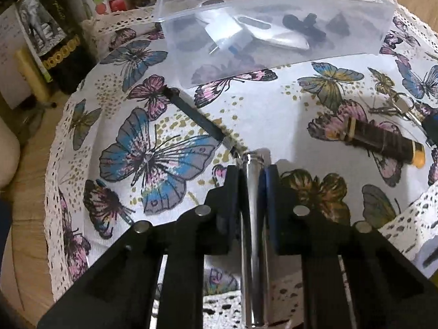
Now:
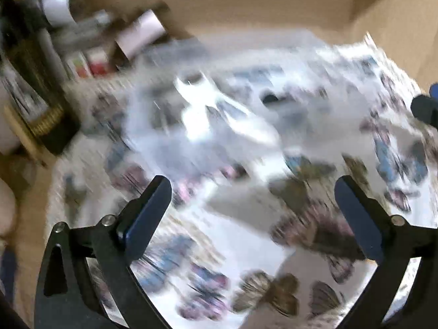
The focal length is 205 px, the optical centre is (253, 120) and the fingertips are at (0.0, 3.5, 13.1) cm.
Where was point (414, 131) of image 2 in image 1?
[432, 60]
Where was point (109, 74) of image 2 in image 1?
[129, 10]
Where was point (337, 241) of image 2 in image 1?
[379, 136]
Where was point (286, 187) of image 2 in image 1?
[319, 86]
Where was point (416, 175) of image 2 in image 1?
out of view
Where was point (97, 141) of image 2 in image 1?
[114, 65]
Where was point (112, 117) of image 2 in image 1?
[131, 44]
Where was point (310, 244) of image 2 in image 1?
[350, 138]
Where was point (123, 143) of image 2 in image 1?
[143, 62]
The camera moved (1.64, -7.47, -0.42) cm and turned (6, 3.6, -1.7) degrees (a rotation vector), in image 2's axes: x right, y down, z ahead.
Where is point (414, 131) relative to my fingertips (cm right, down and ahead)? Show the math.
Same point in image 1: (432, 60)
Lens distortion: too large to triangulate
Depth by eye ≈ 23.1 cm
Right of the camera ≈ 23.6 cm
Down from the camera ≈ 1.7 cm
From the fingertips = (right, down, depth) − fingertips = (23.6, 1.7, 23.1) − (0.0, 3.5, 13.1) = (23.6, -1.8, 10.0) cm
Would the fingertips close on that exact spot? no
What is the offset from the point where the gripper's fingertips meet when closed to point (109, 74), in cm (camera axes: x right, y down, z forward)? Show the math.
Same point in image 1: (129, 10)
Lens distortion: too large to triangulate
Depth by eye ≈ 23.0 cm
Right of the camera ≈ -20.3 cm
Down from the camera ≈ -6.5 cm
From the fingertips = (right, down, depth) − fingertips = (-20.3, -6.5, 23.0) − (0.0, 3.5, 13.1) = (-20.3, -10.0, 9.9) cm
Would the fingertips close on that exact spot? no
